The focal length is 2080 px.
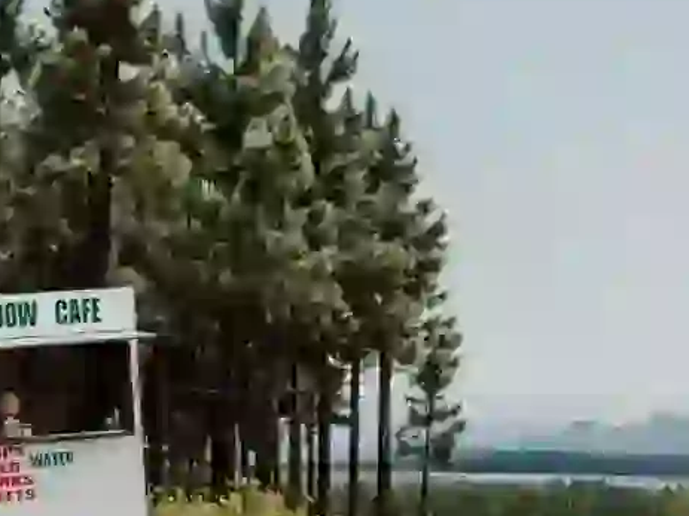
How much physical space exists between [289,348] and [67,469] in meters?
32.9

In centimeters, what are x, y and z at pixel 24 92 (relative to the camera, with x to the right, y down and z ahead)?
(-676, -349, 4380)

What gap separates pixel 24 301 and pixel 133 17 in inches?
917

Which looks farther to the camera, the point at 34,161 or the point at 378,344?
the point at 378,344

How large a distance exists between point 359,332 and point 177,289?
9751 mm

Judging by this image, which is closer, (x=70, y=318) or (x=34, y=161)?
(x=70, y=318)

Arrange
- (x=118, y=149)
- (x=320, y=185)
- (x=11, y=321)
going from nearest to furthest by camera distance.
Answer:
(x=11, y=321) < (x=118, y=149) < (x=320, y=185)

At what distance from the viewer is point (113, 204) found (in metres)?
41.8

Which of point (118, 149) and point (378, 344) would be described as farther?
point (378, 344)

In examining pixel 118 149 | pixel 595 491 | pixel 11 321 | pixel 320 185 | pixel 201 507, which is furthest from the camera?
pixel 595 491

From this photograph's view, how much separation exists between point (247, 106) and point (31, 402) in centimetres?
2756

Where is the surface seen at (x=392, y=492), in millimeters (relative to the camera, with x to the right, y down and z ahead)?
(1518, 7522, 67080)

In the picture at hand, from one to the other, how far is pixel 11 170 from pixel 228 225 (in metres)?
5.11

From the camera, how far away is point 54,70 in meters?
40.0

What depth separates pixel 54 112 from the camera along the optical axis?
132 feet

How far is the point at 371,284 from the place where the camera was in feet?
170

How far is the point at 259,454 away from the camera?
189 feet

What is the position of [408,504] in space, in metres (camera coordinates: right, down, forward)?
(2.41, 9.31, 79.04)

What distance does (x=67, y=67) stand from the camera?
3979 centimetres

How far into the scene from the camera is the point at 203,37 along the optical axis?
44.8m

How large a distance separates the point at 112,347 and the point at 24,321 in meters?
0.81

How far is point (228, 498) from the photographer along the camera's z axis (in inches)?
1009

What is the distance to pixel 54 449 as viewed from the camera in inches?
691
